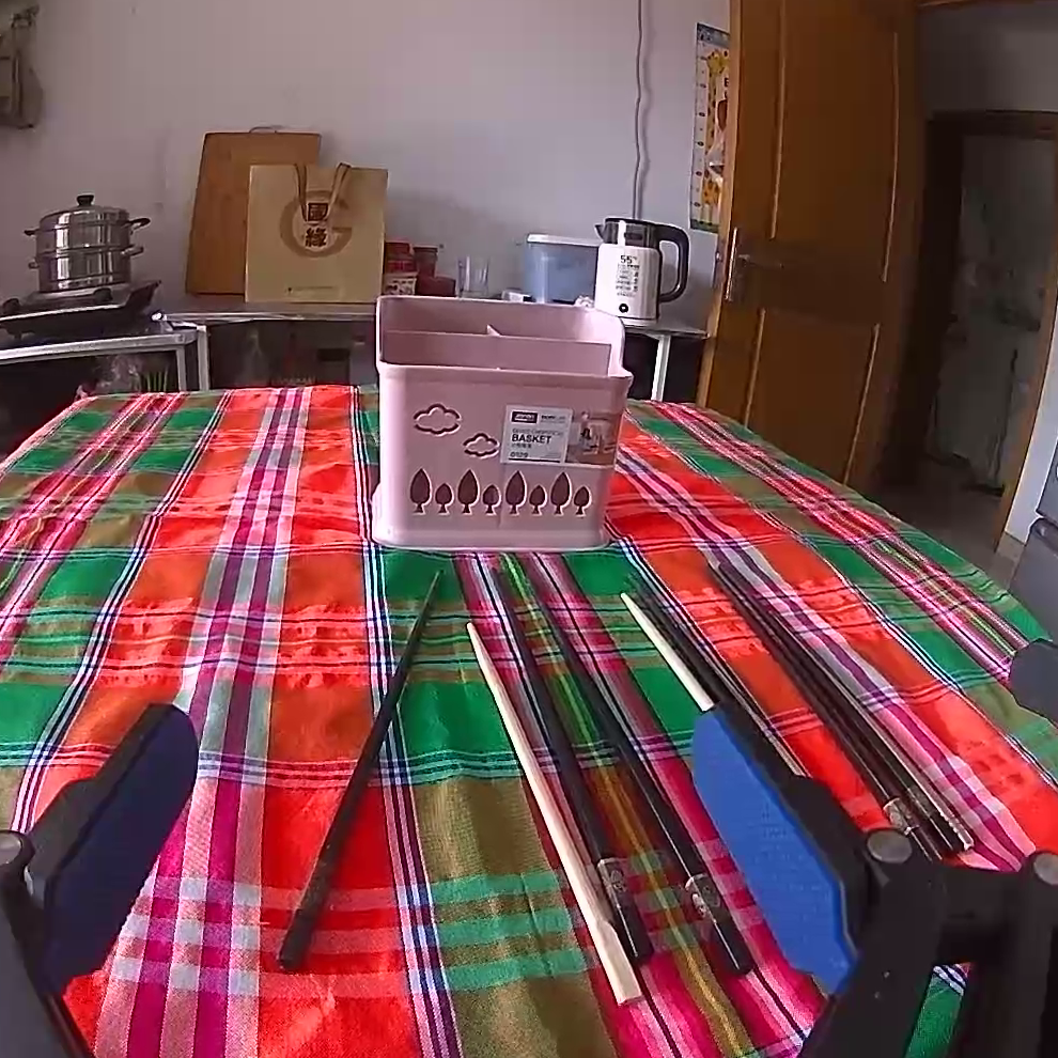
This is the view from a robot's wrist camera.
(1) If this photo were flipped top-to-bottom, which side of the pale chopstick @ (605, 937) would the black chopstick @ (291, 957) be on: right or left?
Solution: left
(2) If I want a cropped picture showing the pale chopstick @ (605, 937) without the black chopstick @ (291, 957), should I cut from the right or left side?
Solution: left
